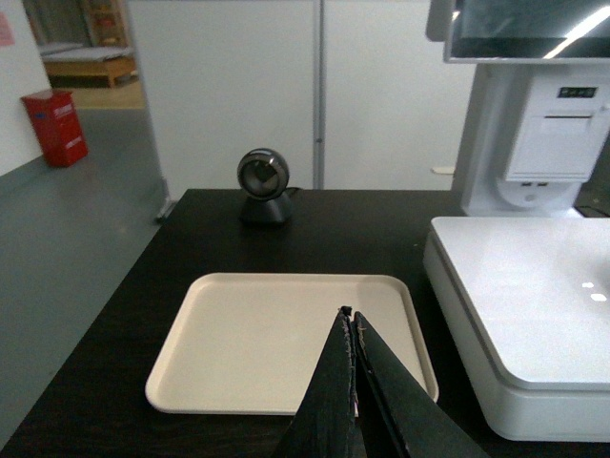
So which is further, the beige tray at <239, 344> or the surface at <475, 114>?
the surface at <475, 114>
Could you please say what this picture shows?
It shows a gripper's dark tips over a cream-coloured tray on a dark table, beside a white machine with a screen.
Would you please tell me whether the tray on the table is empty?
Yes, the tray is empty.
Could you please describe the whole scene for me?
A dark tabletop holds an empty cream-coloured tray, a small round black device on a stand, and a large white machine with a screen on the right. The dark tips of a gripper reach in from the bottom of the view. Behind the table are white panels, with a grey floor and a red box-like object to the left.
